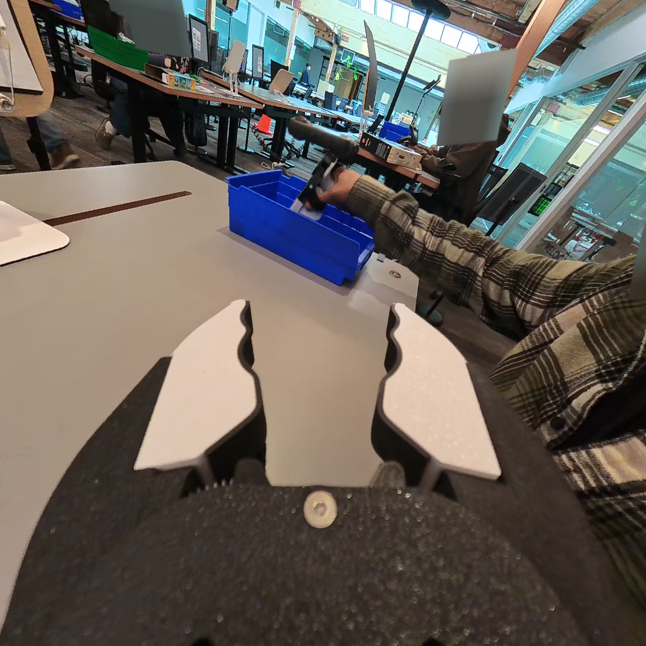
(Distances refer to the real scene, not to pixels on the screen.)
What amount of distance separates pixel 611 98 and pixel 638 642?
5.383 metres

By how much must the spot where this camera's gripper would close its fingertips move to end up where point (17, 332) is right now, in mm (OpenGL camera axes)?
(-309, -20, -131)

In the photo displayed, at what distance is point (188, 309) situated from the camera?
373 millimetres

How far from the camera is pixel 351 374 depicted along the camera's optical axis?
0.377 metres

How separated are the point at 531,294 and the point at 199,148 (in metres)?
4.003

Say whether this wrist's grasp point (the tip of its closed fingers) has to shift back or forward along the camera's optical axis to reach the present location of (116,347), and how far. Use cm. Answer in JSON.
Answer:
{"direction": "forward", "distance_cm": 15.4}

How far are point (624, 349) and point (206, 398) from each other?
0.375 metres

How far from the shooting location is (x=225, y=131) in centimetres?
282.3

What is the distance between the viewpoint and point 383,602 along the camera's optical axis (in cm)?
4.0

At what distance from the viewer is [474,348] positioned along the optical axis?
77.14 inches

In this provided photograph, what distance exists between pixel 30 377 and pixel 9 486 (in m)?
0.097

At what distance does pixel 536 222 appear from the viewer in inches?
134.18

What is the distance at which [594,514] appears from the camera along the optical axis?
0.218 meters

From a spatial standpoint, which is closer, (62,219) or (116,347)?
(116,347)

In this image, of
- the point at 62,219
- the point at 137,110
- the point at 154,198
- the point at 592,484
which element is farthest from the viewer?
the point at 137,110

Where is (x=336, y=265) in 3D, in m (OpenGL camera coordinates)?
(0.025, 0.109, -0.516)

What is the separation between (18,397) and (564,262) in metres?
0.671

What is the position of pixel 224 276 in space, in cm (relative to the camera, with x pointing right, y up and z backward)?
(-16.4, 7.8, -45.1)

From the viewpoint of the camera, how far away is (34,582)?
0.142 feet

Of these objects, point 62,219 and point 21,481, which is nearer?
point 21,481

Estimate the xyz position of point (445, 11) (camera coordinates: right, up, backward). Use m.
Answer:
(1.131, 2.864, -2.493)

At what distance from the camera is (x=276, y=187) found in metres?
0.670

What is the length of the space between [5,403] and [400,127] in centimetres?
320.5

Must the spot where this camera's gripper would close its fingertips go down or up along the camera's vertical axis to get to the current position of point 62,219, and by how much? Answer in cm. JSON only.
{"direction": "up", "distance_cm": 15.3}

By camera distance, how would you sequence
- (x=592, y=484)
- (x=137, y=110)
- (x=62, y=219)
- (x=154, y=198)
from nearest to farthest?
1. (x=592, y=484)
2. (x=62, y=219)
3. (x=154, y=198)
4. (x=137, y=110)

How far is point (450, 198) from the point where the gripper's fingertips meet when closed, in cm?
196.0
